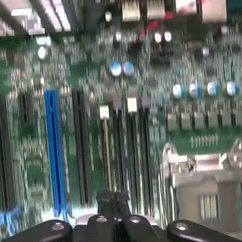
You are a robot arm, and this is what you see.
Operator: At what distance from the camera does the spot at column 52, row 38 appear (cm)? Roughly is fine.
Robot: 20 centimetres
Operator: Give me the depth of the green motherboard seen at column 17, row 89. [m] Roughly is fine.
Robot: 0.20 metres
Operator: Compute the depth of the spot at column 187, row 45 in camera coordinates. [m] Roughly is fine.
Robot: 0.21 metres
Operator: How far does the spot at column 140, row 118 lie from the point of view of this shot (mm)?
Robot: 208 millimetres
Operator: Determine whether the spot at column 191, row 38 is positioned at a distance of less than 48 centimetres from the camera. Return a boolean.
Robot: True
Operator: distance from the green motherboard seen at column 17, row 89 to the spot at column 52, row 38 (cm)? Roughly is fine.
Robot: 5 centimetres
